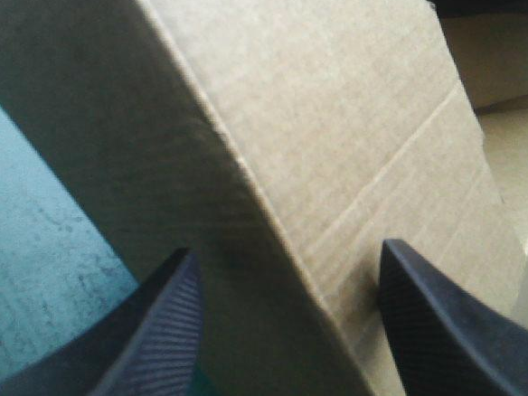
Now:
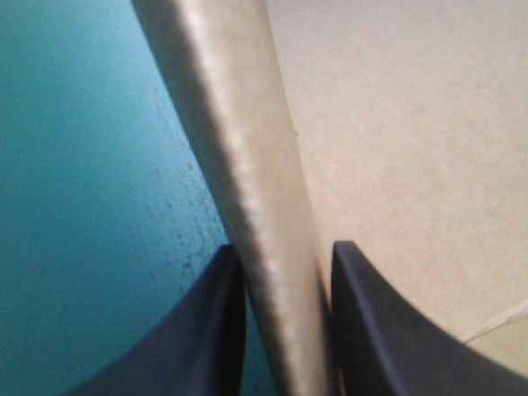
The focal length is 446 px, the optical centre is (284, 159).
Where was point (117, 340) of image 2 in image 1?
out of view
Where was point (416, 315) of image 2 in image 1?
on the gripper
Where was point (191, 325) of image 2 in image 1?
on the gripper
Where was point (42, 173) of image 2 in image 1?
out of view
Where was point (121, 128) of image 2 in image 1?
out of view
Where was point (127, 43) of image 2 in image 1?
out of view
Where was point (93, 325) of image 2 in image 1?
out of view
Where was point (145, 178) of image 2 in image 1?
out of view
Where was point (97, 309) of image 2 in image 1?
out of view
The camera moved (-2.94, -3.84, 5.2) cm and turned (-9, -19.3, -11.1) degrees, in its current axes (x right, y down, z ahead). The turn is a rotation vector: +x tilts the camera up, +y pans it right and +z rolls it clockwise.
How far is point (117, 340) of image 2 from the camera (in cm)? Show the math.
In image 1: out of view, so can't triangulate
Depth by eye ≈ 34.6 cm
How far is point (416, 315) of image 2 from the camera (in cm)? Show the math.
In image 1: it moves with the camera, so can't triangulate
Depth by eye ≈ 8.0 cm
